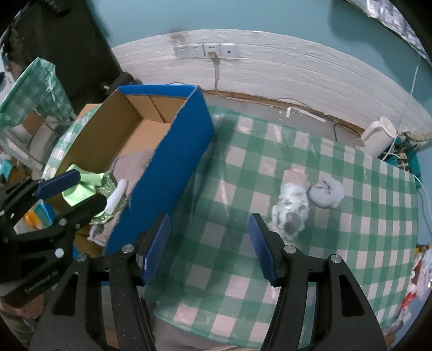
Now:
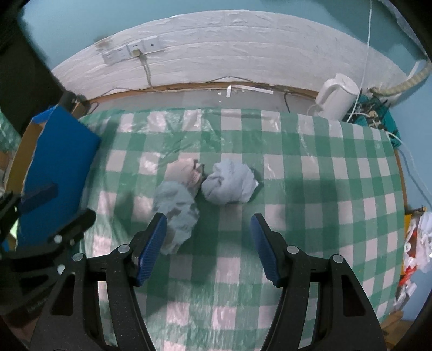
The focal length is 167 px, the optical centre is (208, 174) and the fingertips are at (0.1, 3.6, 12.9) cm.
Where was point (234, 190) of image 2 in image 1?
[335, 198]
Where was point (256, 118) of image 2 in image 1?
[341, 150]
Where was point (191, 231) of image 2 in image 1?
[304, 224]
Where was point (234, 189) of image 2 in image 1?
[335, 197]
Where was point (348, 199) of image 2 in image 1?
[384, 218]
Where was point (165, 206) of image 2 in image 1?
[296, 202]
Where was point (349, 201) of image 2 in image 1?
[384, 220]
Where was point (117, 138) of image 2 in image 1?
[235, 136]
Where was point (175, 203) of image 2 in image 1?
[301, 201]
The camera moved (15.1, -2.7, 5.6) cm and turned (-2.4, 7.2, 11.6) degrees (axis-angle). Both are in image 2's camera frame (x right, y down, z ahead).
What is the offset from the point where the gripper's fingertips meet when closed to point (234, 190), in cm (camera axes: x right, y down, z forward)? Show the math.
Same point in image 1: (335, 198)
Lens distortion: too large to triangulate
Estimated depth: about 18.1 cm
Right of the camera = (x - centre x) * depth / focal length = (234 - 208) * 18.1 / 167 = 2.8 cm
Down from the camera = (y - centre y) * depth / focal length = (190 - 174) * 18.1 / 167 = 1.7 cm
From the fingertips = (right, down, depth) - fingertips = (2.8, 1.7, 18.1) - (0.1, 3.6, 12.9) = (2.7, -1.9, 5.2) cm
Between the fingers? no
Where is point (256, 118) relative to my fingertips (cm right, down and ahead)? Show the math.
Same point in image 1: (341, 150)
Lens distortion: too large to triangulate
Estimated depth: about 23.1 cm
Right of the camera: about 7.1 cm
Down from the camera: about -8.3 cm
From the fingertips = (right, down, depth) - fingertips = (7.1, -8.3, 23.1) - (0.1, 3.6, 12.9) = (7.0, -11.9, 10.2) cm
Between the fingers? no
